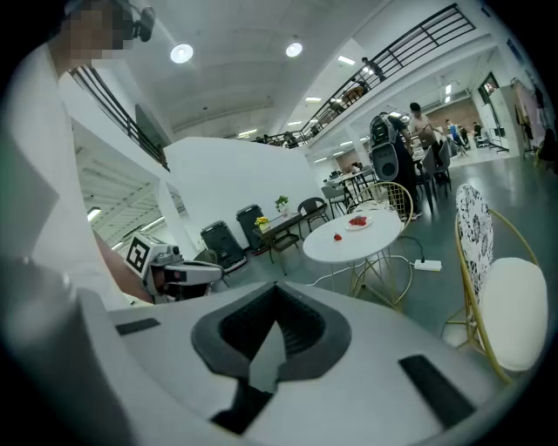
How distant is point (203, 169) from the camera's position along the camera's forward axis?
3050 mm

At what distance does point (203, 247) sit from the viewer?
328.5cm

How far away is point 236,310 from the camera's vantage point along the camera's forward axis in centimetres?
5.9

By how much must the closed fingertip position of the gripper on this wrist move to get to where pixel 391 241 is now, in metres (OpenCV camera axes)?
(0.431, 0.030, 0.296)

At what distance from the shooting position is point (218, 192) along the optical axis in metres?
3.157

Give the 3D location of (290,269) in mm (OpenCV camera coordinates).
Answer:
(186, 714, 1804)

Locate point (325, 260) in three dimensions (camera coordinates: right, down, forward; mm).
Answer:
(191, 165, 497)

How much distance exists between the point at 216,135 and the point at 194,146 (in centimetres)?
338.5

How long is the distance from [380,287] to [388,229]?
0.727m

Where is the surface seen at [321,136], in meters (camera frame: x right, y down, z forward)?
(1.871, -3.577, 4.984)

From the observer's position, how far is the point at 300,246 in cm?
241.1

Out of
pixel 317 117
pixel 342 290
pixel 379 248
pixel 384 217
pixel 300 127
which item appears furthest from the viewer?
pixel 300 127

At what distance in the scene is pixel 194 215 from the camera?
9.810 feet

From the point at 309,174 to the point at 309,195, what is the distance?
0.729 m

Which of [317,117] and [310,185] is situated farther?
[317,117]

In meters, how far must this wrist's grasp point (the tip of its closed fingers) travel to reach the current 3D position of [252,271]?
2.385

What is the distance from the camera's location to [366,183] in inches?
108.82

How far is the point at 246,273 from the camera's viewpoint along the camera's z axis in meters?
2.287

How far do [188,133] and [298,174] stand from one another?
5.129 metres

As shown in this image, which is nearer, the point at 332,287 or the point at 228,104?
the point at 332,287

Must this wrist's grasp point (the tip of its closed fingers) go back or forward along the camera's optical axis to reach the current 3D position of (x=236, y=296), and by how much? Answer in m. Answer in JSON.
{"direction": "back", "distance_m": 0.033}

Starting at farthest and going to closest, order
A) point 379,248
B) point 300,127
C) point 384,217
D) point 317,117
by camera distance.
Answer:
1. point 300,127
2. point 317,117
3. point 384,217
4. point 379,248

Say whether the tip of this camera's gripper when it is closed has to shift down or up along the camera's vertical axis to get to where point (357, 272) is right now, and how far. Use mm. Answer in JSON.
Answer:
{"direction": "down", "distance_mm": 475}

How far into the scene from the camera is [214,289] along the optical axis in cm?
211.2

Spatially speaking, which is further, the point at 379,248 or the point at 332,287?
the point at 332,287

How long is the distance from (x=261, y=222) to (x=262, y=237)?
221 millimetres

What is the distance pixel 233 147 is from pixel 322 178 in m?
4.325
